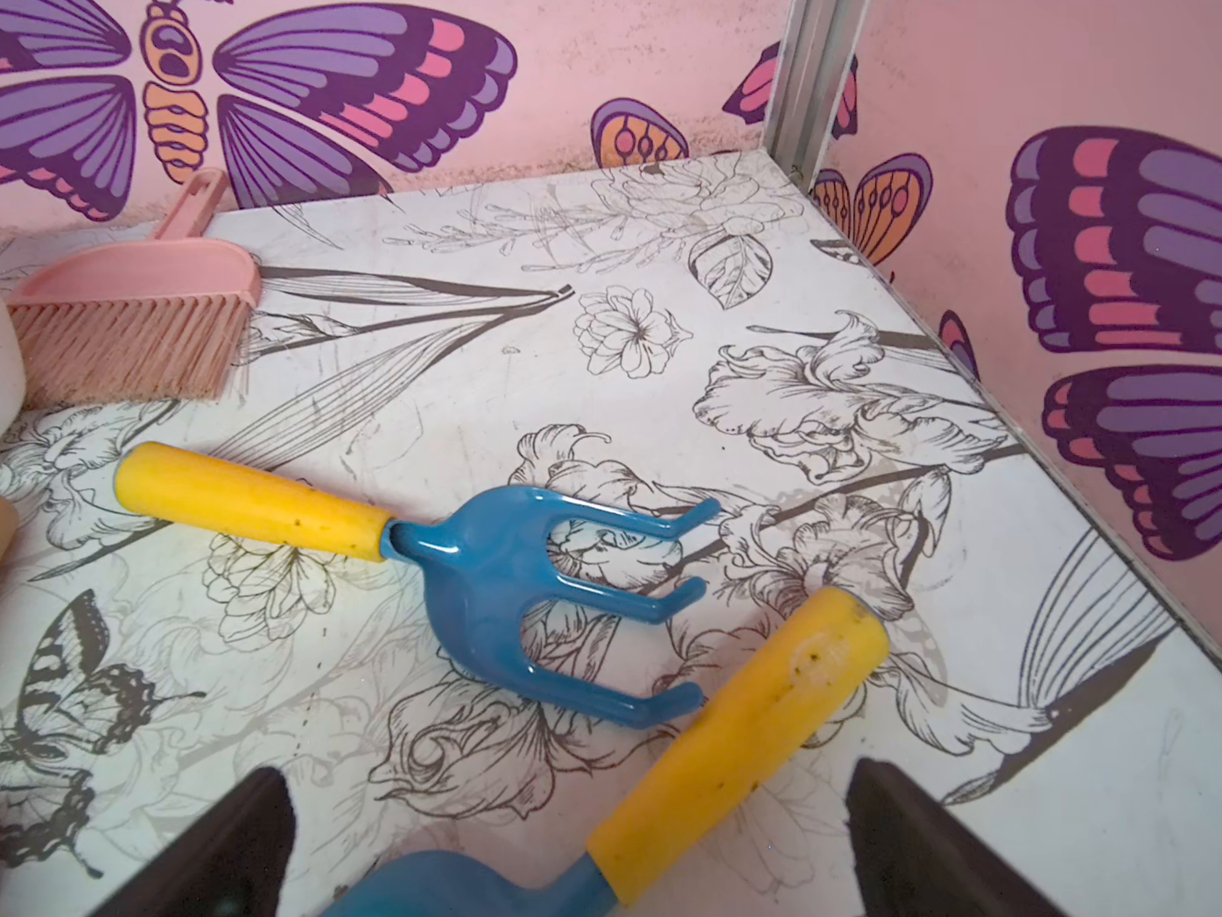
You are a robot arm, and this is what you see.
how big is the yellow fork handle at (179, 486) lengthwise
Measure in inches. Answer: ~3.9 in
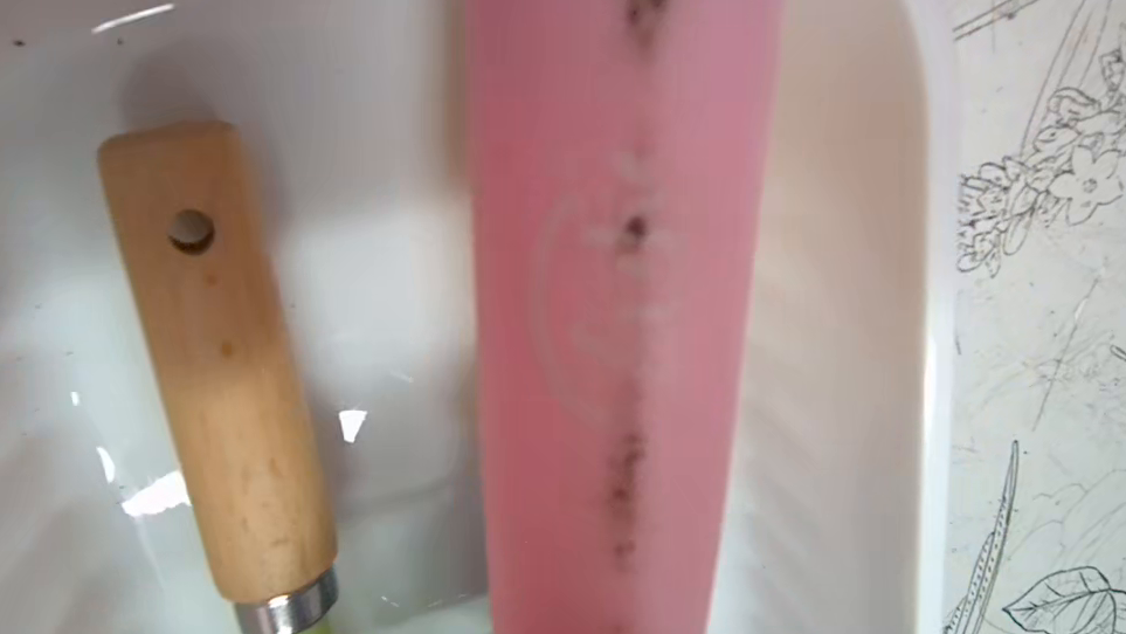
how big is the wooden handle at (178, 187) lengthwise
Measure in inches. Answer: ~3.1 in
